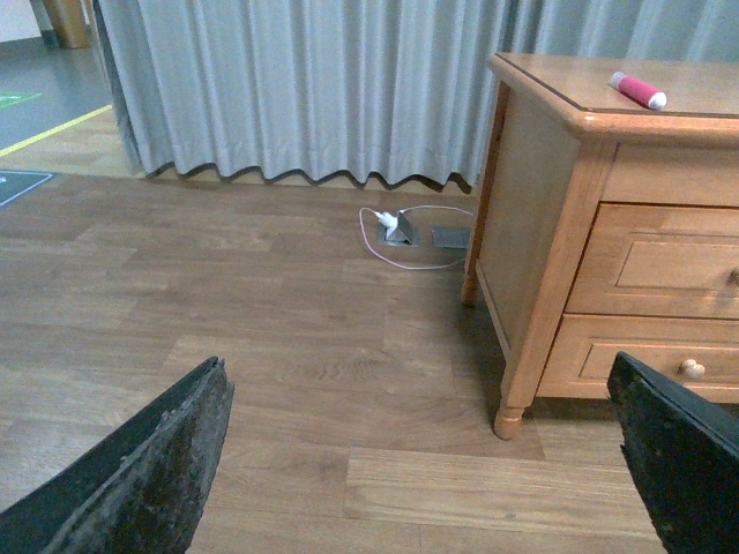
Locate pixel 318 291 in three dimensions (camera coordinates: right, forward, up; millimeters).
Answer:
(-119, 1078, -18)

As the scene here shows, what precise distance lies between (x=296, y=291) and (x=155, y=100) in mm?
890

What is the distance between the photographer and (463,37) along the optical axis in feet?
4.459

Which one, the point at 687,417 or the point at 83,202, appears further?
the point at 83,202

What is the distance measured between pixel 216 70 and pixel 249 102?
0.425 feet

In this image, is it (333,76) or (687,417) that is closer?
(687,417)

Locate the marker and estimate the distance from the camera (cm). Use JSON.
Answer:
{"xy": [637, 90], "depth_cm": 47.1}

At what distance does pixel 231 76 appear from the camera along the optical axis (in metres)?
1.423

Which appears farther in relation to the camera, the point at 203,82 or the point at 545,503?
the point at 203,82

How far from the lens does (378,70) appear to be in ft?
4.621

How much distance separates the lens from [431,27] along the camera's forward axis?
1.343m

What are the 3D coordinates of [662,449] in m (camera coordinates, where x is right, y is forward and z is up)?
(0.053, 0.082, -0.030)

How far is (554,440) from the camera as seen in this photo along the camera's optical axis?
0.738 m

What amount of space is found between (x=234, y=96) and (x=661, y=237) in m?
1.326

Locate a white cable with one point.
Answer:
[386,217]

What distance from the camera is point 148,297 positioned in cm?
103.7

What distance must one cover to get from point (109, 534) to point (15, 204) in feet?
5.718

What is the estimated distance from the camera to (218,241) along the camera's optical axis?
125.6cm

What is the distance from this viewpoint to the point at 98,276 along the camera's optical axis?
1100 mm
